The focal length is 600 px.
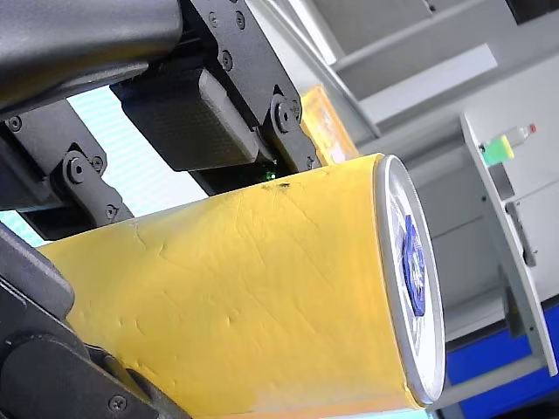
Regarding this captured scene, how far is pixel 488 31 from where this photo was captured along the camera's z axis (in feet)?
6.866

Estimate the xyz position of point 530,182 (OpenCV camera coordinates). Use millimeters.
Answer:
(1104, -204, 2033)

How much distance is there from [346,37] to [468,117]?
63.1 centimetres

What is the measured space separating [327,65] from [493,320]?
1.196 metres

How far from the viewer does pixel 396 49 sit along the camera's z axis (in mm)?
2256

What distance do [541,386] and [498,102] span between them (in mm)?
1214

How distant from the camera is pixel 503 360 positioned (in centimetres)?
218.8

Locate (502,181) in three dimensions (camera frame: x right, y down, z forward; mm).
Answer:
(689, -146, 1446)

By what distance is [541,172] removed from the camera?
2007 mm

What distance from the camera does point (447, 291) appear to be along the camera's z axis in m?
2.225

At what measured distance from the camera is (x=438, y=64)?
7.511 feet

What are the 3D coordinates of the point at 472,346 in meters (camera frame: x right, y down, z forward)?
(0.930, 0.462, 2.230)

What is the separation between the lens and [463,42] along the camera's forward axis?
2.175 m

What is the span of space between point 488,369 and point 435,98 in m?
1.173

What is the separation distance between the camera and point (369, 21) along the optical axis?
89.37 inches

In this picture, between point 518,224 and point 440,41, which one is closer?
point 518,224

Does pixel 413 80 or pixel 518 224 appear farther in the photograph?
pixel 413 80

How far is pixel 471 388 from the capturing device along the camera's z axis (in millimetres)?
1564

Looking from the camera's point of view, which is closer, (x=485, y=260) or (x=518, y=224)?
(x=518, y=224)

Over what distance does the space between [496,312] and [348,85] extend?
3.696 ft

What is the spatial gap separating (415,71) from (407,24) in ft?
0.745
